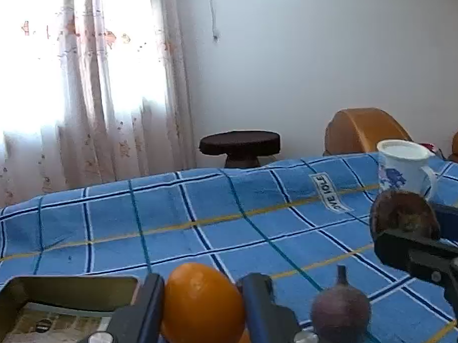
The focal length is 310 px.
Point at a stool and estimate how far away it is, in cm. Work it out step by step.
Pixel: (240, 146)
Edges: (199, 149), (280, 149)
Size in the image = 280 − 199 = 81 px
Real size ≈ 60.0 cm
Depth = focal length × real size / size in the image = 310 × 60.0 / 81 = 229.6 cm
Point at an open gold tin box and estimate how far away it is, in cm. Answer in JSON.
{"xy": [13, 328], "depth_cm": 25.3}
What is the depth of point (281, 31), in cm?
221.4
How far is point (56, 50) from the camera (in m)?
1.193
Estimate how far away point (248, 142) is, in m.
2.125
